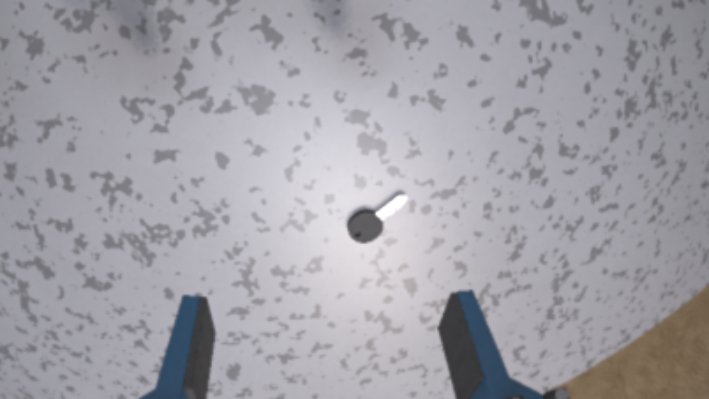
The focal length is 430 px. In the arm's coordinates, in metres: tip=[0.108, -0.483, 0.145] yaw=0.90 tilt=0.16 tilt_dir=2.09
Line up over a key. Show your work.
Key: at (373, 221)
Going straight down, the gripper lands at: (305, 174)
Error right in the image ≈ 0.039 m
Error up in the image ≈ -0.029 m
Image right, in the arm's axes = (cos(yaw), sin(yaw)) = (cos(0.90), sin(0.90)) = (0.622, 0.783)
Image up, in the arm's axes = (-sin(yaw), cos(yaw)) = (-0.783, 0.622)
Move = error right · image right + error up · image up = 0.039 · (0.622, 0.783) + (-0.029) · (-0.783, 0.622) = (0.047, 0.012) m
New position = tip + move = (0.108, -0.483) + (0.047, 0.012) = (0.155, -0.471) m
Length of the move = √(0.047² + 0.012²) = 0.049 m
Lined up before the move (within 0.02 m)? 0.049 ≥ 0.02, so no
